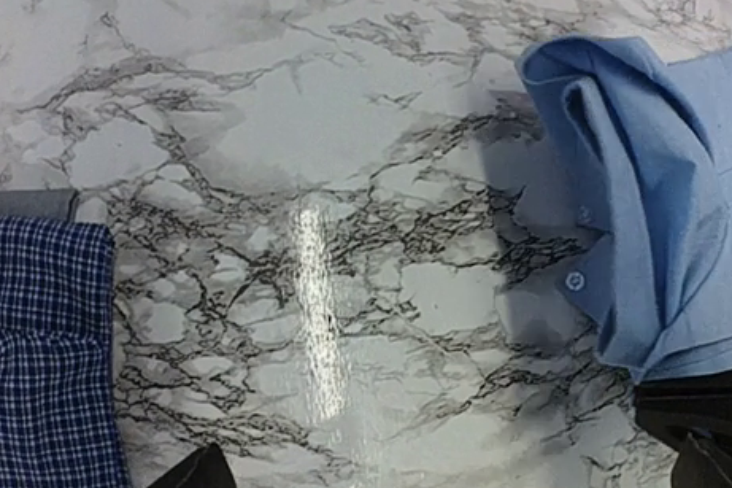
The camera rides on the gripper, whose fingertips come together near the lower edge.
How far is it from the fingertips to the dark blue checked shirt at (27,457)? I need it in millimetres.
196 mm
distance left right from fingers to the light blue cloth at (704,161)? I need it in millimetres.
Right: 134 mm
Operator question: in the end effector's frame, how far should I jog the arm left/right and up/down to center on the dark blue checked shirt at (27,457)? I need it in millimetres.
Left: 177 mm and down: 75 mm
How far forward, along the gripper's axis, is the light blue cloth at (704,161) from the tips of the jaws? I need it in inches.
7.3 in
